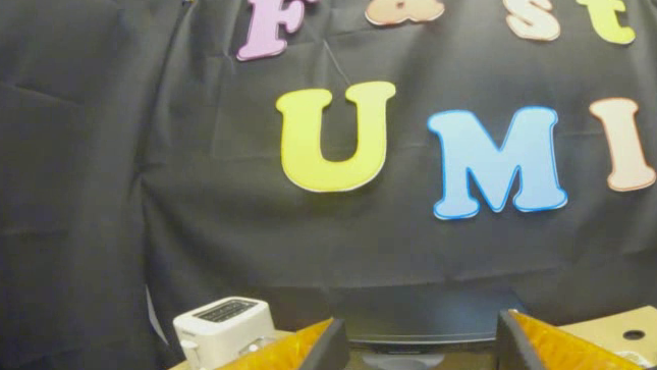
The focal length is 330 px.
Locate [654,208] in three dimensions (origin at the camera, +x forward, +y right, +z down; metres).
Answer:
(0.562, 0.884, 0.094)

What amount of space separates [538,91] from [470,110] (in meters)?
0.225

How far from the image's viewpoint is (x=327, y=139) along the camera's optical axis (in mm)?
910

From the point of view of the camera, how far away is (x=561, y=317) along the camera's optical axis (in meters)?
0.634

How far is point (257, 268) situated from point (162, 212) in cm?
39.0

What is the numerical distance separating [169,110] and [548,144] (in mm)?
1224

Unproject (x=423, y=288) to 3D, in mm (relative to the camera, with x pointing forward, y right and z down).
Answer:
(783, 232, 311)

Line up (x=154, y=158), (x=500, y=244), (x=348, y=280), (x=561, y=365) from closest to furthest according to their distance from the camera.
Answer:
(x=561, y=365), (x=500, y=244), (x=348, y=280), (x=154, y=158)

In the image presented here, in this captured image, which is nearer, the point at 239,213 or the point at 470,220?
the point at 470,220

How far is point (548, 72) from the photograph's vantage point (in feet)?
2.453

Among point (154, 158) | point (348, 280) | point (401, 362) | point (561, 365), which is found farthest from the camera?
point (154, 158)

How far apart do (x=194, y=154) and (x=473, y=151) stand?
85.2 cm

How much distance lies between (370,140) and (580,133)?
1.967ft

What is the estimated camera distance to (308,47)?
994 mm

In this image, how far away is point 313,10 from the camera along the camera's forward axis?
3.379ft

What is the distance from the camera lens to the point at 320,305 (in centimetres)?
87.0

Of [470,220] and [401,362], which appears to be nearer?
[401,362]

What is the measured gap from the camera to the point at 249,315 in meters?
0.659

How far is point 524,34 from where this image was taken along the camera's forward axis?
78.6 cm

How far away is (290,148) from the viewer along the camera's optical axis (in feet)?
3.038

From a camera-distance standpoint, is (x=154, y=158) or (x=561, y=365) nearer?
(x=561, y=365)

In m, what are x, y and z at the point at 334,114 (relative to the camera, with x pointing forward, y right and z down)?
(0.917, 0.012, -0.227)

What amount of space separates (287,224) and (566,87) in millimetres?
934
